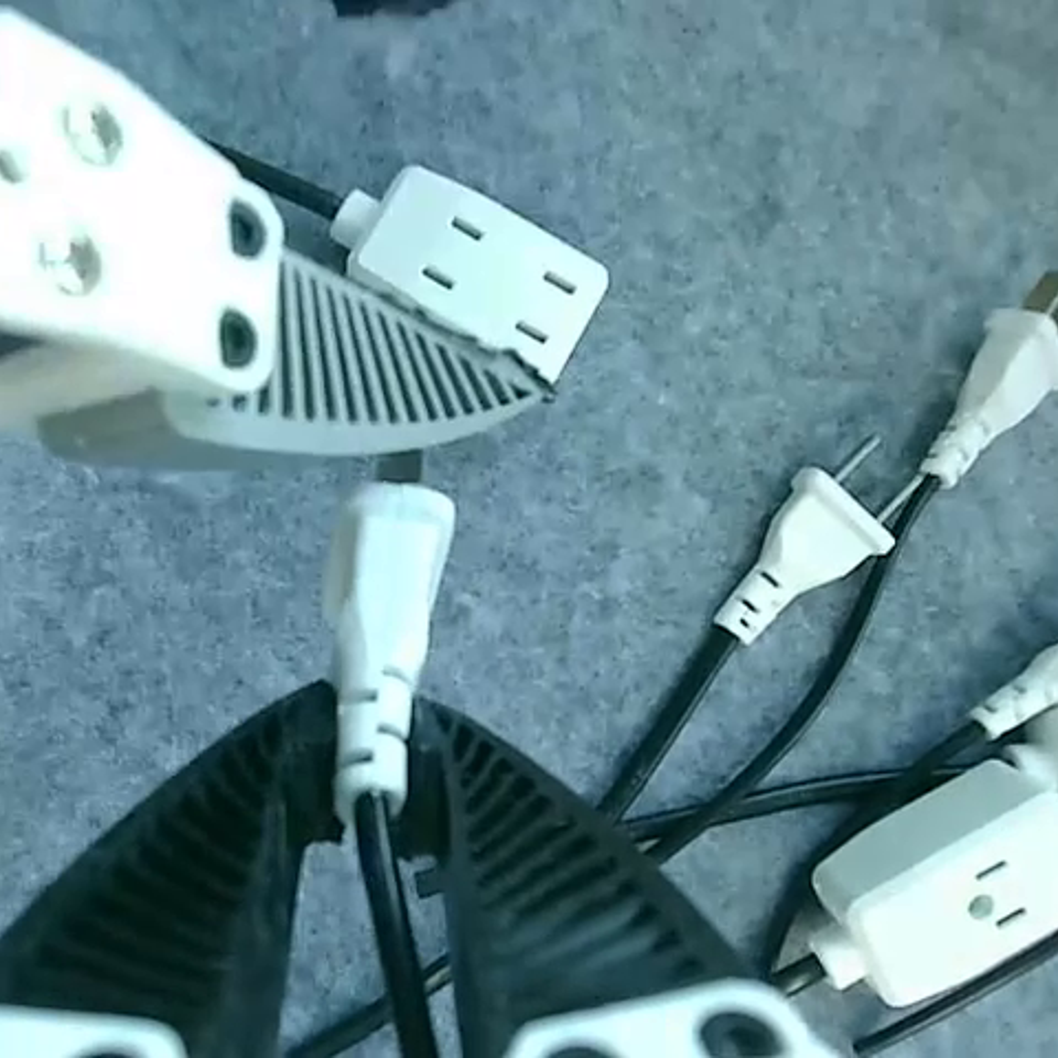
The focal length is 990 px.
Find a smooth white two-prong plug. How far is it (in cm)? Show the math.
Position in the image: (823, 534)
Edges: (780, 507), (830, 583)
Apparent size = sqrt((830 - 780)**2 + (583 - 507)**2) = 91 px
True size ~ 1.9 cm
Depth = focal length * true size / apparent size = 990 * 1.9 / 91 = 20.7 cm
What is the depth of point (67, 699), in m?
0.202
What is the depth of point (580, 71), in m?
0.225
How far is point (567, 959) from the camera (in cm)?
8.3
